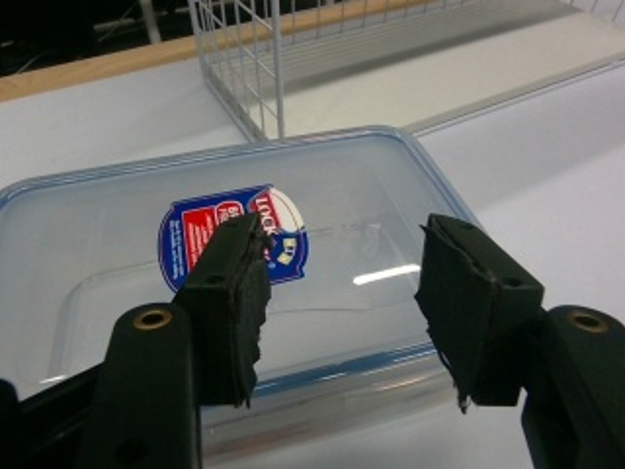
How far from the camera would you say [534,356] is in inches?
2.92

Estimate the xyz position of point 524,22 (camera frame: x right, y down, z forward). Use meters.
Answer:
(0.212, -0.212, 0.424)

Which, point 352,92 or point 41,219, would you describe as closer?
point 41,219

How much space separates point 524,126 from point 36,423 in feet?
1.166

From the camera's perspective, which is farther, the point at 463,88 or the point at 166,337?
the point at 463,88

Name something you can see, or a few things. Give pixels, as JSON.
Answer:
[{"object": "box", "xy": [86, 264]}]

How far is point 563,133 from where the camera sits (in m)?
0.324

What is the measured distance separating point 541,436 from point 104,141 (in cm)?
33.0

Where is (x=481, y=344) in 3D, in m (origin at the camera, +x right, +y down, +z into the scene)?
(0.031, 0.020, 0.078)

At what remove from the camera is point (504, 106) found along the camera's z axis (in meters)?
0.347

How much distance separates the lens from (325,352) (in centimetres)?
20.3

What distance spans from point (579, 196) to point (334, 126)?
16.9 cm

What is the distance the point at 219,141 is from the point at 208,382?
25.9 centimetres

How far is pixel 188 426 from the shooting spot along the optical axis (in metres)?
0.051

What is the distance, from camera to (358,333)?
21.0 cm

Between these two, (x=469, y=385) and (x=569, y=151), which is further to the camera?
(x=569, y=151)

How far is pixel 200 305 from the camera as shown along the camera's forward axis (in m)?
0.076

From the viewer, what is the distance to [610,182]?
28.8 centimetres
